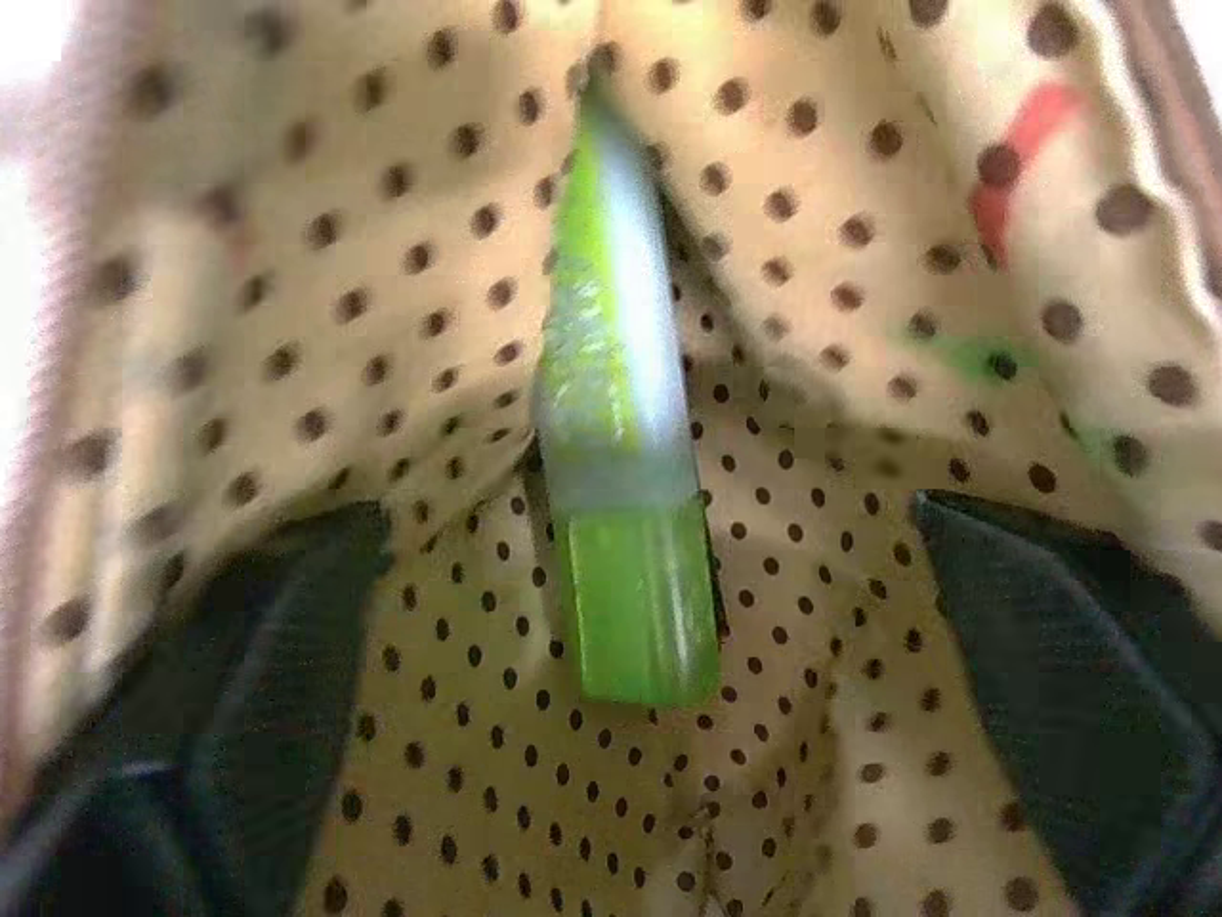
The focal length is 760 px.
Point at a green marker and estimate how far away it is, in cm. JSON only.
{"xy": [615, 438], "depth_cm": 11.7}
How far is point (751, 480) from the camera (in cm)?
13.7
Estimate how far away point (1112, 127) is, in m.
0.060
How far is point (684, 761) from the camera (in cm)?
13.9
